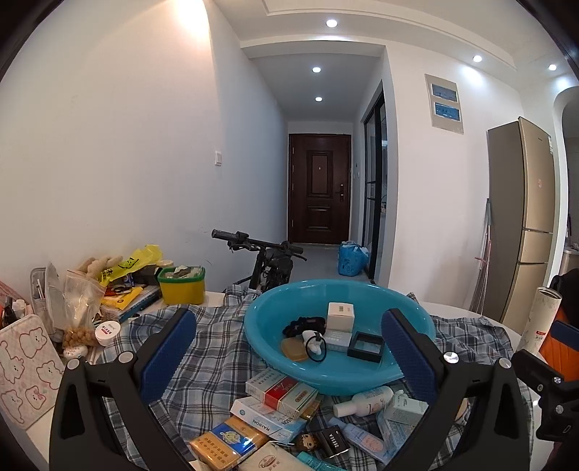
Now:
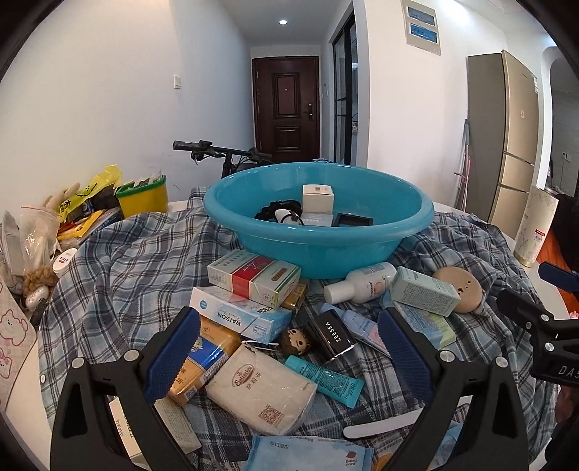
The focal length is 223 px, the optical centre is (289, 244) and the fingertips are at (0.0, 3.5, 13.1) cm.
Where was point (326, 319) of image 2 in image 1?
[331, 432]
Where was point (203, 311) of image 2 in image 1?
[242, 416]
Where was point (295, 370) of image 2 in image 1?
[304, 462]
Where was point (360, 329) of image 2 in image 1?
[355, 437]
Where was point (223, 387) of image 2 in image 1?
[251, 466]
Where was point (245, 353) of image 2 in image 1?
[270, 447]
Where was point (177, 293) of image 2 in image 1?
[218, 394]
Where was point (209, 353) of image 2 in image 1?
[244, 445]
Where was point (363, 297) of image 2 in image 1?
[363, 413]
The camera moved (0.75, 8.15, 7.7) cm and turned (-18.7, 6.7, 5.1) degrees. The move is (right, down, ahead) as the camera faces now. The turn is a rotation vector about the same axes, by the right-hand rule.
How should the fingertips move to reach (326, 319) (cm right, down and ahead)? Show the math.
Match in image 1: (331, 432)
Lens distortion: too large to triangulate
Depth by eye ≈ 18.4 cm
Right of the camera ≈ 3.3 cm
Down from the camera ≈ 6.5 cm
Offset = (right, down, depth) − fingertips = (3.3, 6.5, 18.4) − (0.0, 3.5, 13.1) = (3.3, 3.0, 5.3) cm
Between the fingers? no
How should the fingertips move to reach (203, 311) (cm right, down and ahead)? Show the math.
Match in image 1: (242, 416)
Lens distortion: significant, but it mostly cancels in the depth
Without the rotation = (242, 416) rotated by (18.7, -6.7, -5.1) degrees = (235, 327)
Disparity in x = 235 − 203 = 32 px
Pixels from centre = 235 − 289 = -54 px
Depth = (focal length × move right − pixels from centre × move ahead) / disparity = (223 × 0.75 − (-54) × 7.7) / 32 = (167.25 − (-415.8)) / 32 = 583.05 / 32 = 18.2 cm
Right of the camera ≈ -7.6 cm
Down from the camera ≈ 5.9 cm
Offset = (right, down, depth) − fingertips = (-7.6, 5.9, 18.2) − (0.0, 3.5, 13.1) = (-7.6, 2.4, 5.1) cm
Between the fingers? no
